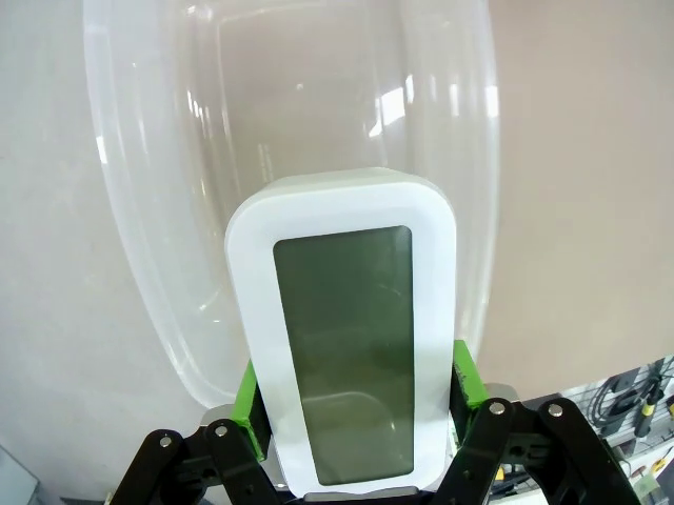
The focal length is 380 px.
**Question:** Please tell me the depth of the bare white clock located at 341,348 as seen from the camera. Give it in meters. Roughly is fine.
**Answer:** Its depth is about 0.11 m.

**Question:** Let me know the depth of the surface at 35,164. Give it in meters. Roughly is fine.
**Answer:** Maybe 0.28 m.

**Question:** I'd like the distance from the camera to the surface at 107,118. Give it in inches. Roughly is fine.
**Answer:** 7 in.

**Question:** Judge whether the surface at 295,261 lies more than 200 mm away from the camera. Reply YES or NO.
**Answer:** NO

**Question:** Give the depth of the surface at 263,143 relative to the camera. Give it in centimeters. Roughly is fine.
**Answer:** Around 28 cm.

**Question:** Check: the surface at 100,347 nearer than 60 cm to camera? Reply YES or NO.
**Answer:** YES

